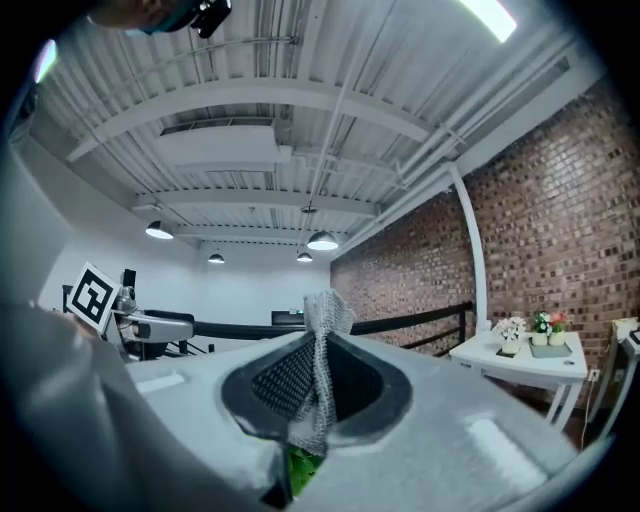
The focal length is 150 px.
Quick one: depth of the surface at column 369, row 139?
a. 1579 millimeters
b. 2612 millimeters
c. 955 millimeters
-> a. 1579 millimeters
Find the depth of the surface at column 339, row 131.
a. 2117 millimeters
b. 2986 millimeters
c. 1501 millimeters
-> c. 1501 millimeters
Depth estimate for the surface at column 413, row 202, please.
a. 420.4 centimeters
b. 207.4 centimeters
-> b. 207.4 centimeters
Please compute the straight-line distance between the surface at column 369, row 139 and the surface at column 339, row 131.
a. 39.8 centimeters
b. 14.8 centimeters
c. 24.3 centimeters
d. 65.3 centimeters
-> a. 39.8 centimeters
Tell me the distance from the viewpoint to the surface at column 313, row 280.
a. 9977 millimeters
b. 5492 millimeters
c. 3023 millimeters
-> b. 5492 millimeters
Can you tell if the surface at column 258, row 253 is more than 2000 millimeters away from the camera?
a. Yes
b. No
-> a. Yes
